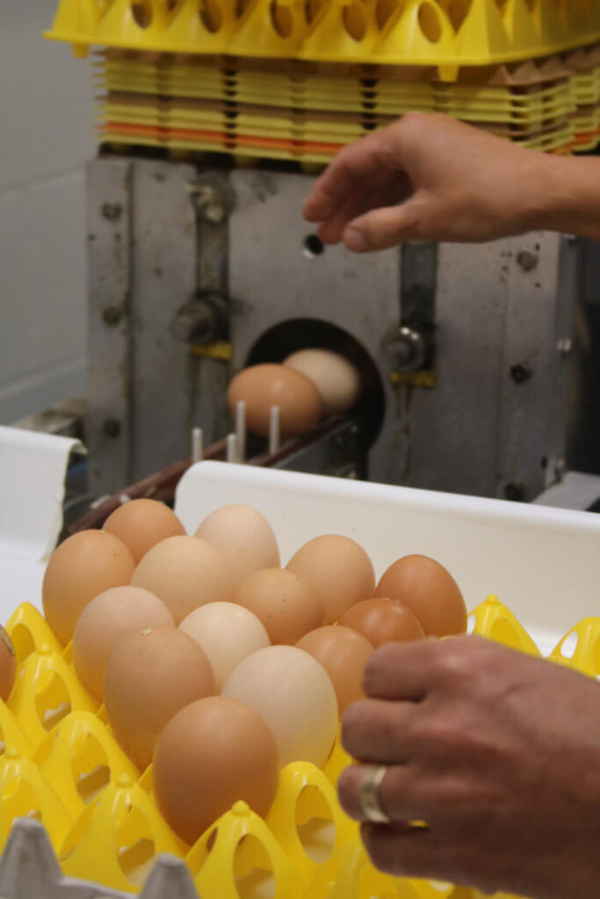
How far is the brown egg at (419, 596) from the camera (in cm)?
84.9
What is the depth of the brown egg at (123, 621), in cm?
80.7
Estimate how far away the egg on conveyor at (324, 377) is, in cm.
121.9
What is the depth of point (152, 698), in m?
0.77
